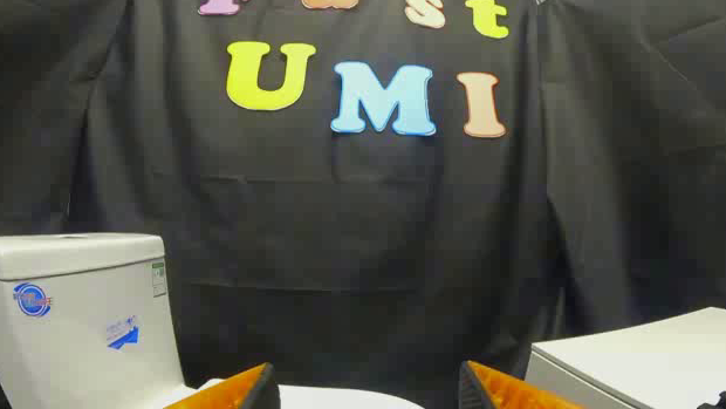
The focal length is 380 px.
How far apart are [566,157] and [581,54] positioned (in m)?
0.471

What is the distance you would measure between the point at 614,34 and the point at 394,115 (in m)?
0.895

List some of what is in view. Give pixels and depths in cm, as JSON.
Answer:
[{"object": "tank", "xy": [70, 322], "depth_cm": 35.7}, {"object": "white cabinet", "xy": [685, 369], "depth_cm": 27.8}, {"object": "toilet", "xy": [170, 381], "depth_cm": 56.2}]

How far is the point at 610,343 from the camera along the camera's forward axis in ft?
1.356

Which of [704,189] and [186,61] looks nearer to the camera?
[704,189]

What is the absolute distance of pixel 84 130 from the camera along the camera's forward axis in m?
1.076

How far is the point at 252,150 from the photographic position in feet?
4.037

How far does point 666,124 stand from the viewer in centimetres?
84.1

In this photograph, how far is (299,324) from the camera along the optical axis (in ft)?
3.719

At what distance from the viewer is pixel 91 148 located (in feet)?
3.505

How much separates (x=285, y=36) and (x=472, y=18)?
81.7 centimetres

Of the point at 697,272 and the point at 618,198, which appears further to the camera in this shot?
the point at 618,198

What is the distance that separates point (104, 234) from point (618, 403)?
0.800 m

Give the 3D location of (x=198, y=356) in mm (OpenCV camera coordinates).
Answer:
(-538, 559, 1070)

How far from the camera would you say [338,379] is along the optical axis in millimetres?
1123

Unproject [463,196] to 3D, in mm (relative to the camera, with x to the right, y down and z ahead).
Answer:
(347, -33, 1299)

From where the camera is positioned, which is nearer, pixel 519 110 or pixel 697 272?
pixel 697 272

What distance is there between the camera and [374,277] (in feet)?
3.923
